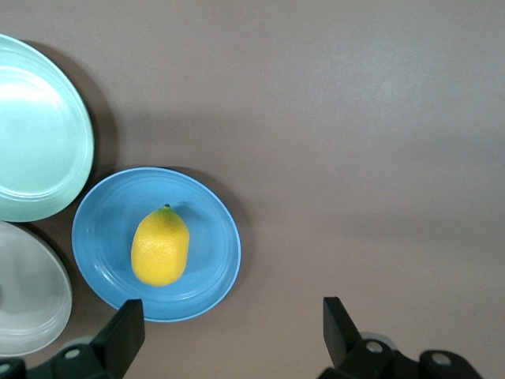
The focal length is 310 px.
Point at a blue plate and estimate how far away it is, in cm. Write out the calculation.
Position in the image: (214, 236)
Endpoints: (77, 212), (236, 276)
Size in the image = √((236 - 77)² + (276 - 212)²) = 171 px
Real size ≈ 19.5 cm
Depth = focal length × real size / size in the image = 310 × 19.5 / 171 = 35.4 cm
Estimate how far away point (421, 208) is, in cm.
36.0
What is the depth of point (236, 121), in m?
0.337
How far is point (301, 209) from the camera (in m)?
0.364
